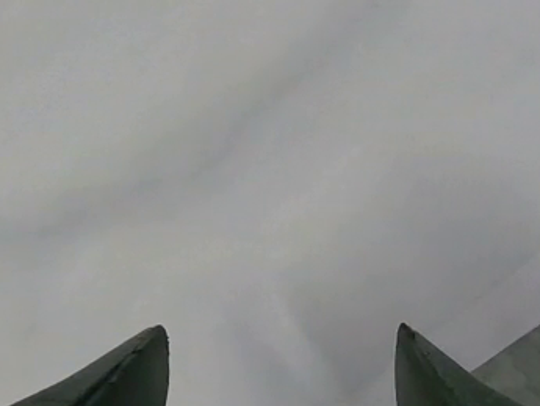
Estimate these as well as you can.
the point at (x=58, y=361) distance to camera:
22 cm.
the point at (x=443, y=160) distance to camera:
18 cm.
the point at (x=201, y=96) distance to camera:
19 cm.
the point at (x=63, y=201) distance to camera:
20 cm.
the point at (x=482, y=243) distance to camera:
19 cm.
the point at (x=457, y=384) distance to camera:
10 cm.
